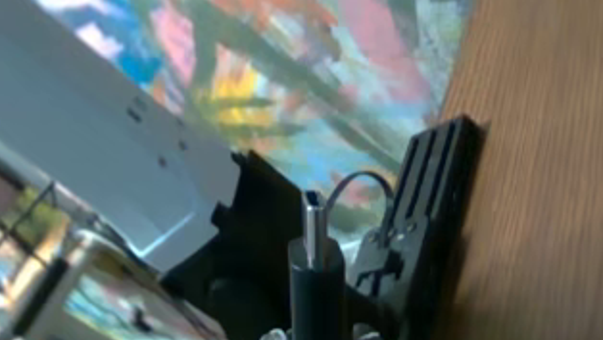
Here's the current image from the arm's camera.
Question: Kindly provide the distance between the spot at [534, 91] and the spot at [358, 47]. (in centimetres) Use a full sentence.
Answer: Taking depth into account, the spot at [534, 91] and the spot at [358, 47] are 55.5 centimetres apart.

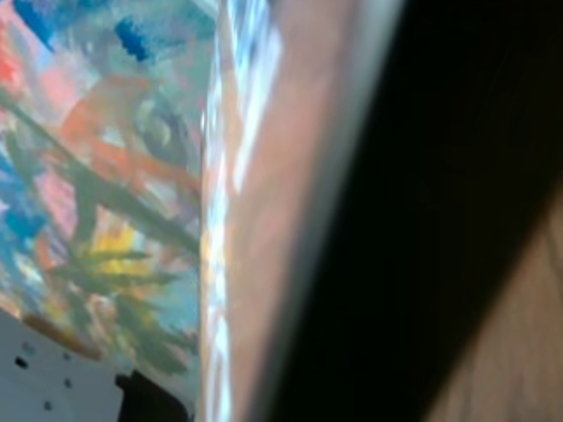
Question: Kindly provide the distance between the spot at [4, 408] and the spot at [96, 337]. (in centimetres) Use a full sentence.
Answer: Taking depth into account, the spot at [4, 408] and the spot at [96, 337] are 134.4 centimetres apart.

